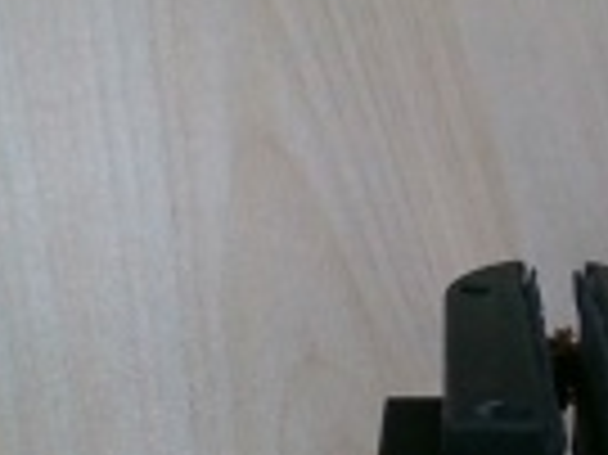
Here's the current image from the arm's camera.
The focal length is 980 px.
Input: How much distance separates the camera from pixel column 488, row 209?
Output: It's 15.3 centimetres away.
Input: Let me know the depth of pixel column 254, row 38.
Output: 16.5 centimetres from the camera.
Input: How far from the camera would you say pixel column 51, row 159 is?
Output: Roughly 16.7 centimetres.
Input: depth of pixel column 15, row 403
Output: 15.9 centimetres or so.
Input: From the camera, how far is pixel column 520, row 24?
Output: Pixel column 520, row 24 sits about 15.8 centimetres away.
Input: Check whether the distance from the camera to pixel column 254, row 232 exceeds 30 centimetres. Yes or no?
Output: No.
